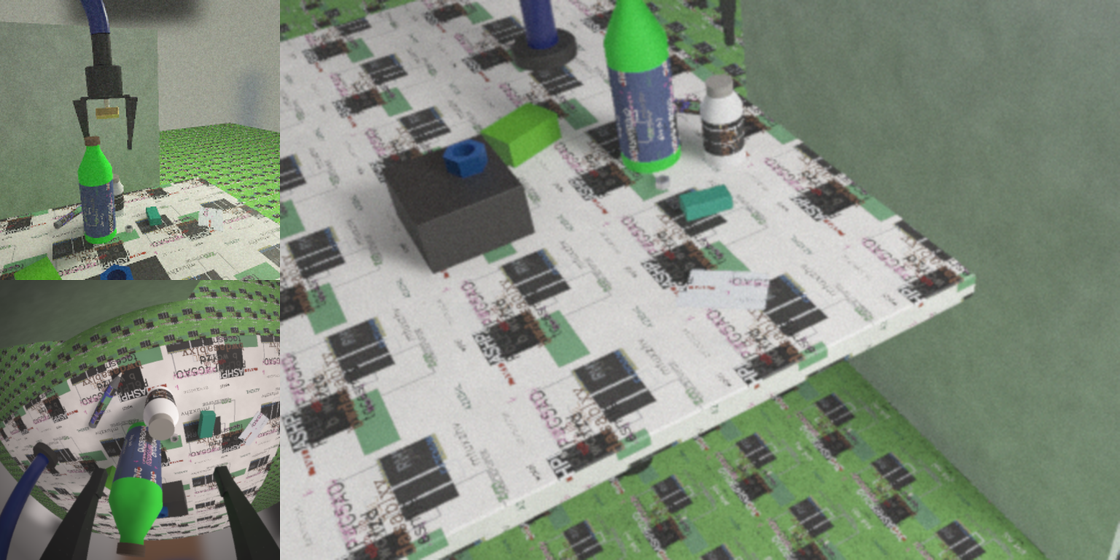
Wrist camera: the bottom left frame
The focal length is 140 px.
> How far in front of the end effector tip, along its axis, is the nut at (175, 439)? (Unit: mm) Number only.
158
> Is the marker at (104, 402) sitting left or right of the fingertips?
left
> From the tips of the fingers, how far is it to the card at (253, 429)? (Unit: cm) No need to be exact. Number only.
28
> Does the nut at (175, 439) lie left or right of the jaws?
right
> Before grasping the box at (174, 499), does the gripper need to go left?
nope
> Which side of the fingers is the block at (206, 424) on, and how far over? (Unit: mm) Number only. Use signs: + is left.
-88
